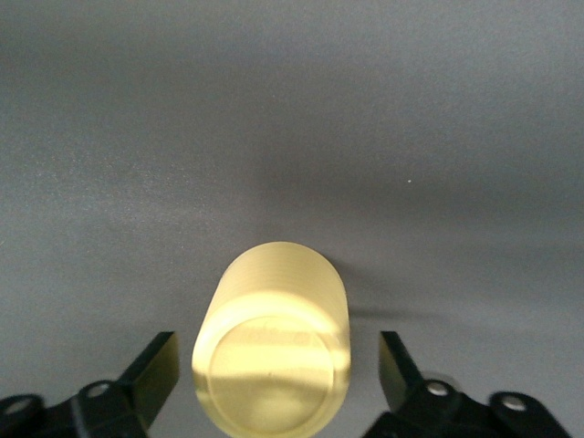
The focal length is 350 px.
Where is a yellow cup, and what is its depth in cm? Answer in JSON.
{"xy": [272, 351], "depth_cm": 11.8}
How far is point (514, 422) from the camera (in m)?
0.09
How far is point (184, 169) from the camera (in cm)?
19.6
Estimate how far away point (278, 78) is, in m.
0.19
